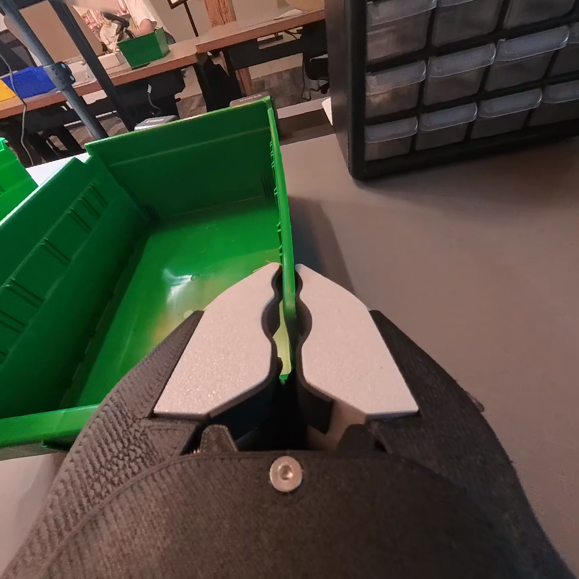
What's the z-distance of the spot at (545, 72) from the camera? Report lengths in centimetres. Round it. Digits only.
26
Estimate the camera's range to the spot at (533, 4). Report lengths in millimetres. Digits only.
223
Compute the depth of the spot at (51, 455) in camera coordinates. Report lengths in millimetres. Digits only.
189
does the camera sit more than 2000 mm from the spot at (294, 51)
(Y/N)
N
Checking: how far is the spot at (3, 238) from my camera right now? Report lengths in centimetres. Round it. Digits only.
20
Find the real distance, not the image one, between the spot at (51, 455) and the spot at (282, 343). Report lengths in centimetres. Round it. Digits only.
18
